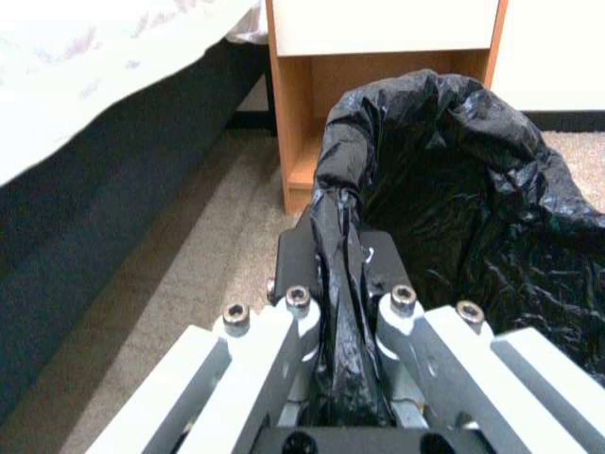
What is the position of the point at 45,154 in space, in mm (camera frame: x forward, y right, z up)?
(235, -198, 41)

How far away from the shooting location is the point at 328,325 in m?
0.096

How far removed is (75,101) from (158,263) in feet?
1.500

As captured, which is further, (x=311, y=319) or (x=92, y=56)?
(x=92, y=56)

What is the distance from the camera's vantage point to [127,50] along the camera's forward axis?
0.962 ft

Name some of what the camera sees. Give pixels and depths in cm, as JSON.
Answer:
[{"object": "glossy black bag liner", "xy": [479, 190], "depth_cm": 18.7}, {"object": "wooden nightstand", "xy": [302, 127], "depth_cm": 80.9}]

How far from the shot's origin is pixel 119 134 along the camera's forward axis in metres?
0.346

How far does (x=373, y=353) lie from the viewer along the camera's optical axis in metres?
0.093

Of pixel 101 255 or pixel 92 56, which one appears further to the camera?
pixel 101 255

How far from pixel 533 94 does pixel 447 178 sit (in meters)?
0.923

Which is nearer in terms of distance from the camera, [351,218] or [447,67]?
[351,218]

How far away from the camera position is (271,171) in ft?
2.936

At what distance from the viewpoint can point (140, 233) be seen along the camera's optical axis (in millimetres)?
403

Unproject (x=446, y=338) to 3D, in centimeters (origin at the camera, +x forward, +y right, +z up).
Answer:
(7.5, 3.6, -2.1)

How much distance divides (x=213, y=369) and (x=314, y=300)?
0.035 m

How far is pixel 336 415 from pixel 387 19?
0.542 meters

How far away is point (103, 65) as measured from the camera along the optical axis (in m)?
0.273

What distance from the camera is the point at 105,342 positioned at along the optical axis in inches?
21.38
